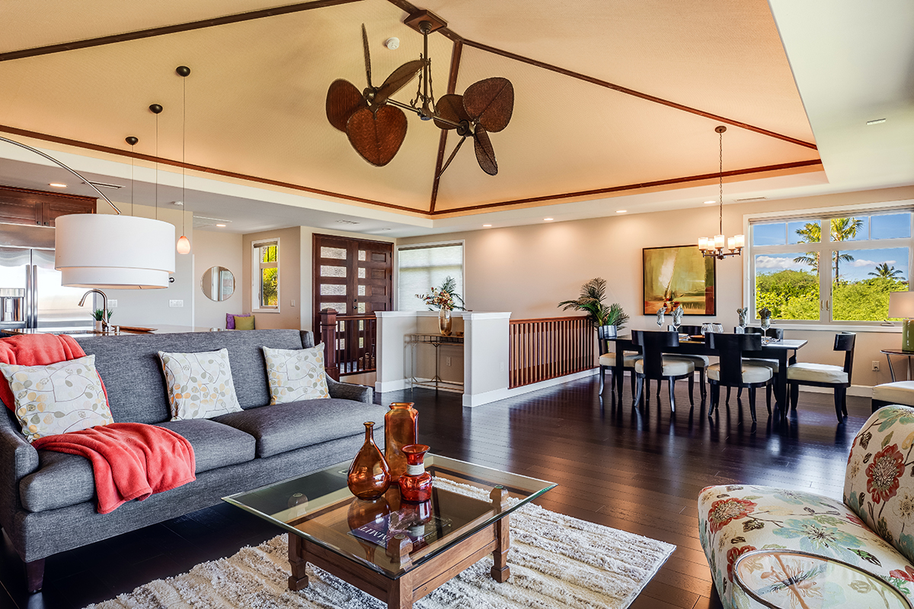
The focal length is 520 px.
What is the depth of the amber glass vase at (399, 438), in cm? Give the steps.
Opposite edges: (395, 402), (395, 484)
Real span ~ 36.4 cm
Span in pixels = 484 - 402 = 82 px
Distance = focal length * real span / span in pixels = 520 * 36.4 / 82 = 230.8 cm
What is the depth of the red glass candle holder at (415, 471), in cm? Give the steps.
Opposite edges: (415, 443), (415, 501)
Real span ~ 23.1 cm
Span in pixels = 501 - 443 = 58 px
Distance = focal length * real span / span in pixels = 520 * 23.1 / 58 = 207.1 cm
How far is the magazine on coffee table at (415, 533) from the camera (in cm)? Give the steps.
Opposite edges: (351, 530), (448, 530)
Real span ~ 35.6 cm
Span in pixels = 448 - 351 = 97 px
Distance = focal length * real span / span in pixels = 520 * 35.6 / 97 = 190.8 cm
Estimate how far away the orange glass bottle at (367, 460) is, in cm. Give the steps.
Opposite edges: (369, 421), (368, 499)
Real span ~ 31.8 cm
Span in pixels = sqrt((369 - 368)**2 + (499 - 421)**2) = 78 px
Distance = focal length * real span / span in pixels = 520 * 31.8 / 78 = 212.0 cm
